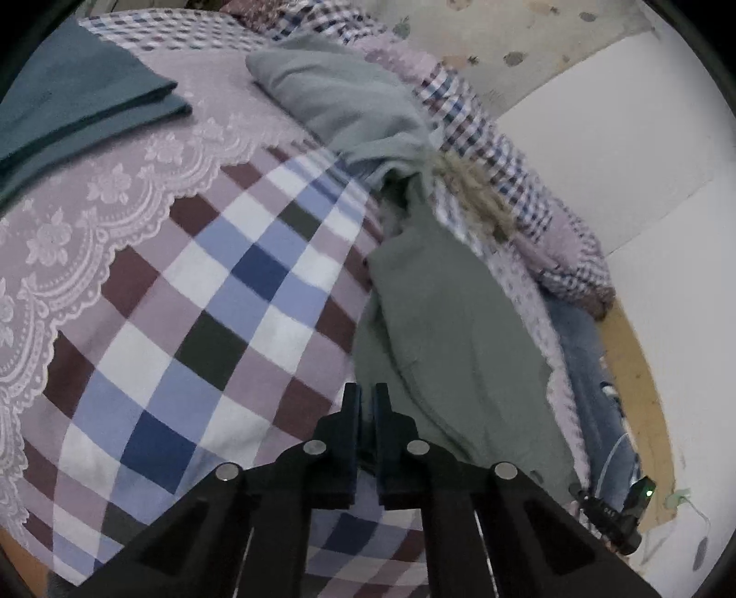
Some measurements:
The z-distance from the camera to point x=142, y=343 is 8.4 cm.
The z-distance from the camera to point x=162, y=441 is 7.8 cm.
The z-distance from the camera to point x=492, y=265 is 52.4 cm.
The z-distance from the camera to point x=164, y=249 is 10.0 cm.
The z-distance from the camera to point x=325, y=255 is 16.7 cm.
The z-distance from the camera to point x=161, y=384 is 8.5 cm.
